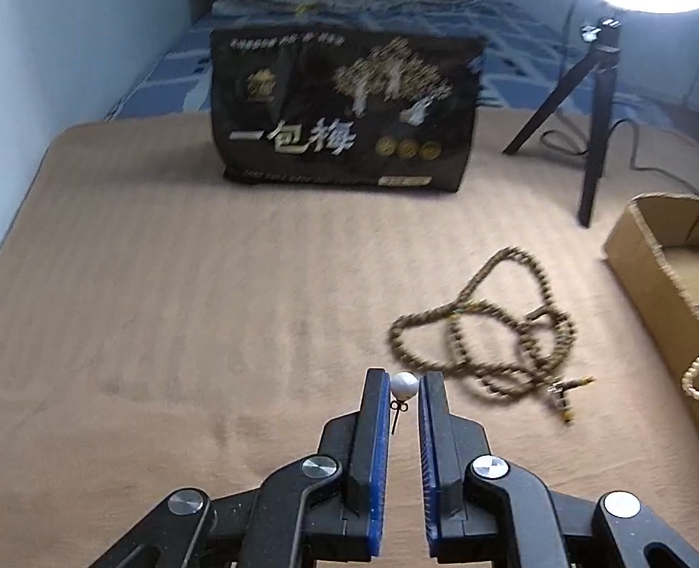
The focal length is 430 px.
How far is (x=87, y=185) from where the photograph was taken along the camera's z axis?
393 mm

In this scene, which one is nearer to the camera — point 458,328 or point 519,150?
point 458,328

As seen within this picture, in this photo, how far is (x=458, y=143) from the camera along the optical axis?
0.356 m

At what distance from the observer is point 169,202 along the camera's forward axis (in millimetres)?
376

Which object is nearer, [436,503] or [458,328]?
[436,503]

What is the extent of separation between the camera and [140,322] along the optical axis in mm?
286

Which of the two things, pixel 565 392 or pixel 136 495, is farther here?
pixel 565 392

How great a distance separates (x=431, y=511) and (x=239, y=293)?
25.6cm

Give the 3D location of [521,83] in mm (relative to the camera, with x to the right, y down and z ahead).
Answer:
(291, -350, 641)

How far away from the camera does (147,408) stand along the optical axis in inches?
9.59

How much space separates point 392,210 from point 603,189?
259mm

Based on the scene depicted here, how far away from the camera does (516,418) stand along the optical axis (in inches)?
9.58

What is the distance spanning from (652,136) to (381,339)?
591mm

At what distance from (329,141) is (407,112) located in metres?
0.074

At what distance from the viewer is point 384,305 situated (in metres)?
0.303

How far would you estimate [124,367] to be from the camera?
261 mm

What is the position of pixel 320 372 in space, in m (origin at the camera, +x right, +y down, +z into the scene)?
(-0.019, 0.056, 0.267)

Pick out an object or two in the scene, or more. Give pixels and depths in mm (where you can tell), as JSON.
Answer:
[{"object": "cardboard box", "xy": [649, 260], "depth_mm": 264}, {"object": "pearl earring", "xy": [402, 385]}, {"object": "small tripod", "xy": [597, 128], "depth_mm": 339}, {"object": "brown wooden bead necklace", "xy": [489, 329]}, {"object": "black printed bag", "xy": [346, 120], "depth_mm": 357}]
